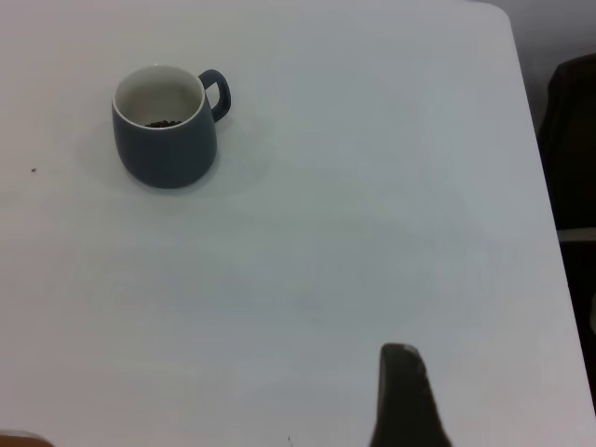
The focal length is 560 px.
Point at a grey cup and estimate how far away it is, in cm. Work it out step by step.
Location: (166, 141)
Endpoints: (164, 188), (174, 67)
Size in pixels = √((174 - 164)² + (188 - 67)²) = 121 px
Physical size ≈ 11.0 cm
Depth = focal length × physical size / size in pixels = 560 × 11.0 / 121 = 50.9 cm
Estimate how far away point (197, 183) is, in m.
0.540
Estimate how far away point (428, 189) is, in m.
0.550
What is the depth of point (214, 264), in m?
0.498
